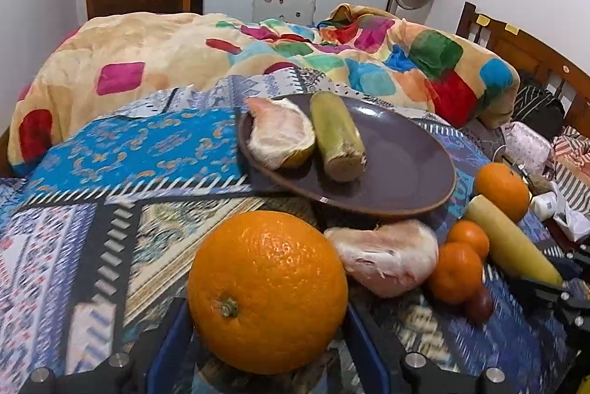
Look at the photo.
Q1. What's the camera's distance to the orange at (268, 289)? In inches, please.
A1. About 3.7 in from the camera.

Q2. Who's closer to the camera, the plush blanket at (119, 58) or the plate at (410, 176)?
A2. The closer one is the plate.

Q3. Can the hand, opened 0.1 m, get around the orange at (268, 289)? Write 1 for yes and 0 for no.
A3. 1

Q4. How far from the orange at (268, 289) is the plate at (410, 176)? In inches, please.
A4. Straight line: 7.5 in.

